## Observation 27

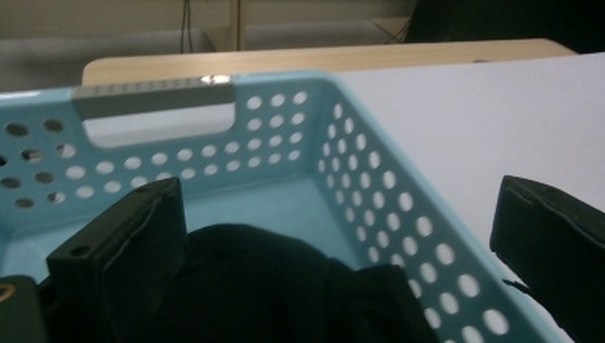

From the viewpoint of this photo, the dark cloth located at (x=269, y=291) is 18 cm away.
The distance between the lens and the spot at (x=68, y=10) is 108 cm.
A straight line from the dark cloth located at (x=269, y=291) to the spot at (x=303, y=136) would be 10 cm long.
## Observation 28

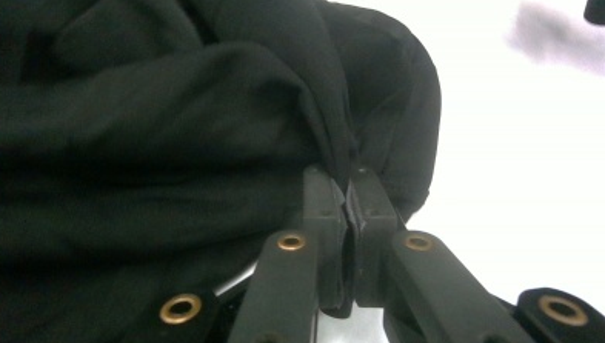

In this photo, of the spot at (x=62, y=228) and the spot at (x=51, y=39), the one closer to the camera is the spot at (x=62, y=228).
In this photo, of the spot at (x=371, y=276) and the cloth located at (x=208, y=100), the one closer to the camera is the spot at (x=371, y=276).
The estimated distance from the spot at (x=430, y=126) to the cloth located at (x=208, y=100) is 9 cm.
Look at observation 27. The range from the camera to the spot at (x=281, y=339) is 17 cm.
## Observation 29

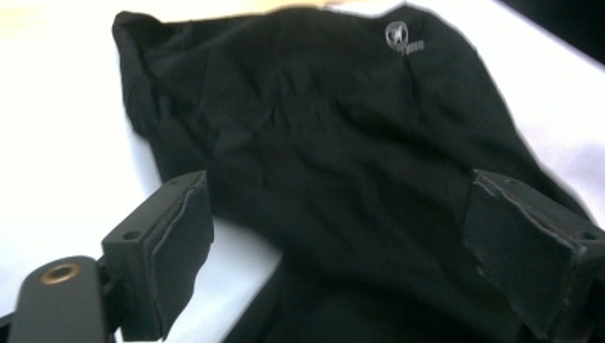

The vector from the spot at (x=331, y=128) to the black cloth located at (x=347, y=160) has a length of 3 cm.
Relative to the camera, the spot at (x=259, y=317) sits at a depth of 15 cm.
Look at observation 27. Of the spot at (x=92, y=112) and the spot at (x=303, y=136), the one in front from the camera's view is the spot at (x=92, y=112).
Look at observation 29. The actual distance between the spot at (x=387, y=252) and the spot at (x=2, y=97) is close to 24 cm.
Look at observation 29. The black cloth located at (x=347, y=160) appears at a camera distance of 21 cm.
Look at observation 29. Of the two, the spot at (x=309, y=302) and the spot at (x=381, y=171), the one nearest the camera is the spot at (x=309, y=302).
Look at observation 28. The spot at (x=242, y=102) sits 13 cm from the camera.
